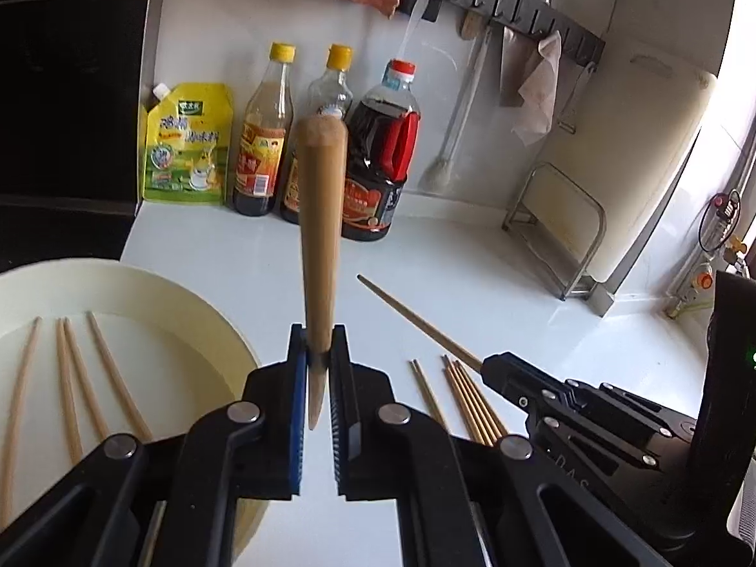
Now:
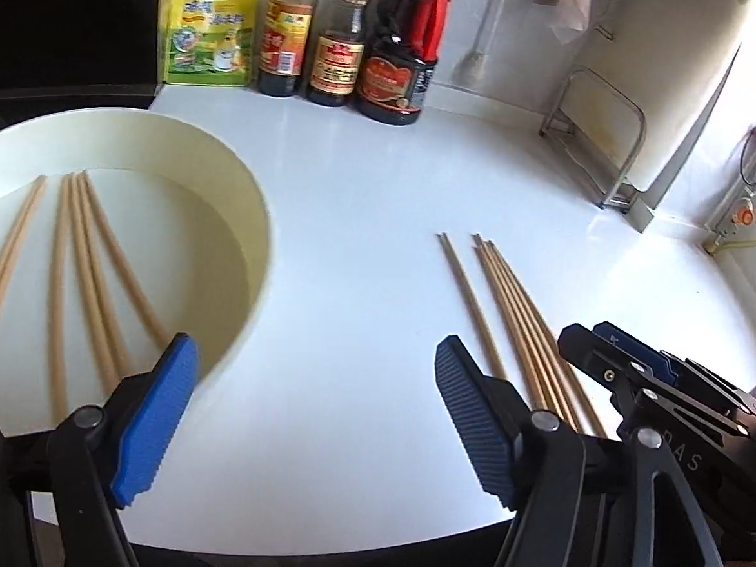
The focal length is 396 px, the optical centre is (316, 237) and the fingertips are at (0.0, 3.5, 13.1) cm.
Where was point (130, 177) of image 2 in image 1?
[123, 323]
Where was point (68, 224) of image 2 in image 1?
[71, 367]
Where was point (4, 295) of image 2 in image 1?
[20, 437]
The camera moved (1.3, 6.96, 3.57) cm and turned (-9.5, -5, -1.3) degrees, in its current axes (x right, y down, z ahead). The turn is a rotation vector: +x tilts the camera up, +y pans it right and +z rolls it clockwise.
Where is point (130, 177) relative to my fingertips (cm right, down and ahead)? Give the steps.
In image 1: (123, 323)
Lens distortion: too large to triangulate
Estimated depth ≈ 31.4 cm
Right of the camera ≈ -16.2 cm
Down from the camera ≈ -5.2 cm
Offset = (right, down, depth) - fingertips = (-16.2, -5.2, 31.4) - (0.0, 3.5, 13.1) = (-16.2, -8.7, 18.3) cm
Would closing now pinch that exact spot? no
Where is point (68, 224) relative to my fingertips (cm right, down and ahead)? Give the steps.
In image 1: (71, 367)
Lens distortion: too large to triangulate
Estimated depth ≈ 26.2 cm
Right of the camera ≈ -19.2 cm
Down from the camera ≈ -1.0 cm
Offset = (right, down, depth) - fingertips = (-19.2, -1.0, 26.2) - (0.0, 3.5, 13.1) = (-19.2, -4.5, 13.1) cm
Would closing now pinch that exact spot? no
